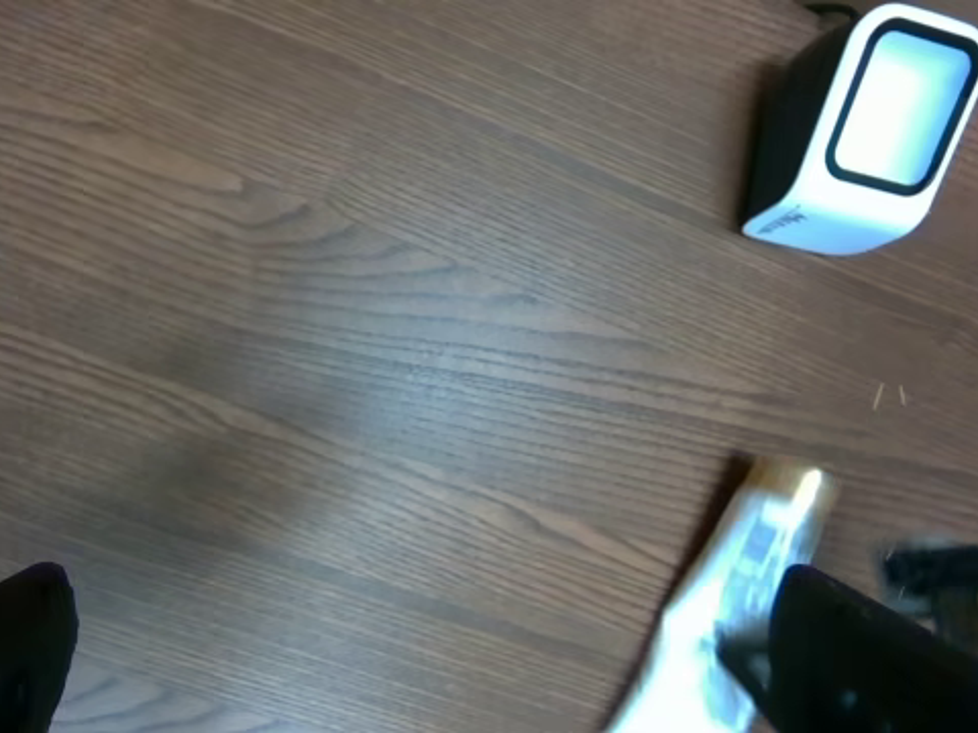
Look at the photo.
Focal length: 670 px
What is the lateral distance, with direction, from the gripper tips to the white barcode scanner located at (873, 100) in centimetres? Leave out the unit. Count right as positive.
+25.4

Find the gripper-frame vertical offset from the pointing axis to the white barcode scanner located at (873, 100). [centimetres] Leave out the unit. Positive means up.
+4.6

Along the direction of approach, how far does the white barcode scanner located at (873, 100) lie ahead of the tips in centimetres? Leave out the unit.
31.9

